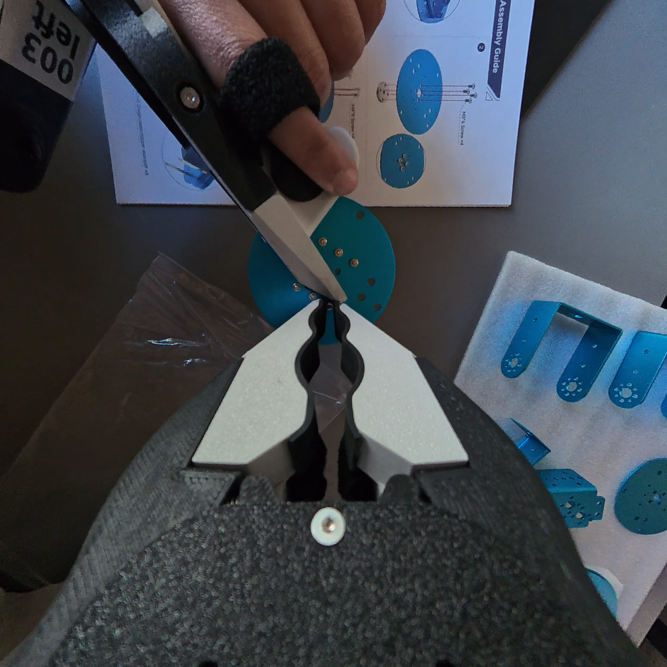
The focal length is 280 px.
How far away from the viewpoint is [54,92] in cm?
12.2

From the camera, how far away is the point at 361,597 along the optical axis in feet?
0.137

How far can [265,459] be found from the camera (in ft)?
0.213

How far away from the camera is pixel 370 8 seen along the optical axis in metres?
0.116

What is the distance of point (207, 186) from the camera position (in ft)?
0.654

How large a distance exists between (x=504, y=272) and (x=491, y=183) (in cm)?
6.7

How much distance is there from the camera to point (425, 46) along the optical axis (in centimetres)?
19.0

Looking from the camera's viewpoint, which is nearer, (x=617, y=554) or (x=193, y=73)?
(x=193, y=73)

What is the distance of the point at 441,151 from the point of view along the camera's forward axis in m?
0.204

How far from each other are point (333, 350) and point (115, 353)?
0.167 m

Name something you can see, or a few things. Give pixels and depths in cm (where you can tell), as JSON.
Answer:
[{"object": "round teal metal disc", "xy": [361, 245], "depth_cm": 15.0}, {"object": "printed instruction sheet", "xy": [433, 108], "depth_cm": 19.8}, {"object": "clear plastic bag", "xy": [151, 343]}, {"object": "small dark screw", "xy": [329, 306]}]

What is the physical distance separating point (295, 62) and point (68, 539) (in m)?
0.370

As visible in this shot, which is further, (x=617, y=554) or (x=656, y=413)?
(x=617, y=554)

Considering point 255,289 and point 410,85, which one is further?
point 410,85

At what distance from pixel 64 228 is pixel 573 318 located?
0.390 meters

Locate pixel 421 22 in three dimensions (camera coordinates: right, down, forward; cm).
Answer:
(5.9, -20.8, 18.8)

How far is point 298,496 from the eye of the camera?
24.5cm

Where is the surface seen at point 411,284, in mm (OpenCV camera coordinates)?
(61, -39, 220)
